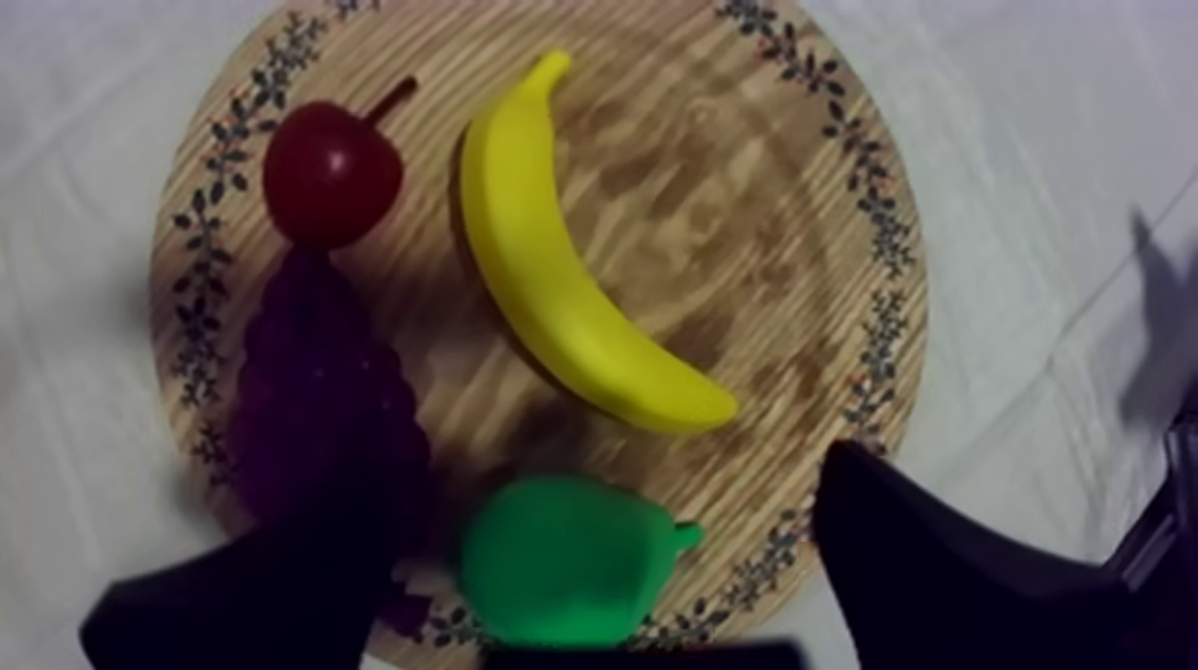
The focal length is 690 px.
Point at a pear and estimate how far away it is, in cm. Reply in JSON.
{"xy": [562, 558], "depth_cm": 21.9}
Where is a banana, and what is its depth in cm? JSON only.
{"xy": [571, 285], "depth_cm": 23.8}
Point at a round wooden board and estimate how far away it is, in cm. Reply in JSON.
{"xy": [804, 234], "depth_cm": 28.6}
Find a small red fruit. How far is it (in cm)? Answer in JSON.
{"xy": [328, 173], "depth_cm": 21.2}
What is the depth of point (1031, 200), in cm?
31.9
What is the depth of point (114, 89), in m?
0.229
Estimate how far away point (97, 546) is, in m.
0.233
